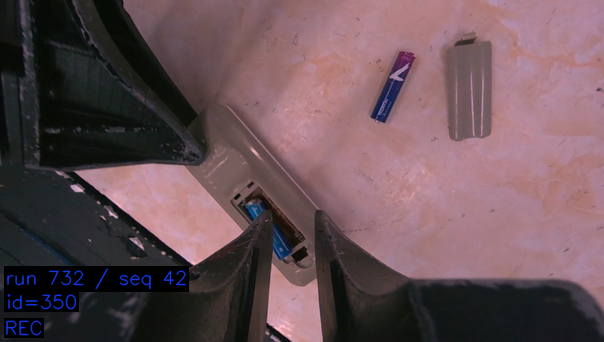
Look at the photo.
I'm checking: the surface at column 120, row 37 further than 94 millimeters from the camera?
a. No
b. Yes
b
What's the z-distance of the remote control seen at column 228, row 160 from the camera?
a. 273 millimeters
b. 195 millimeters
b
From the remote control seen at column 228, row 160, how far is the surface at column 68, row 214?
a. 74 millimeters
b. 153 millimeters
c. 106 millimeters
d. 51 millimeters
b
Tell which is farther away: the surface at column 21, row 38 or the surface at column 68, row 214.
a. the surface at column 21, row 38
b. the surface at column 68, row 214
b
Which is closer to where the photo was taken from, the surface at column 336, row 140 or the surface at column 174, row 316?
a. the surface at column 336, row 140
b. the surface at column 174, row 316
b
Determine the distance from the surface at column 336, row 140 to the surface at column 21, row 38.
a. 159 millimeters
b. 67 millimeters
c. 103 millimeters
a
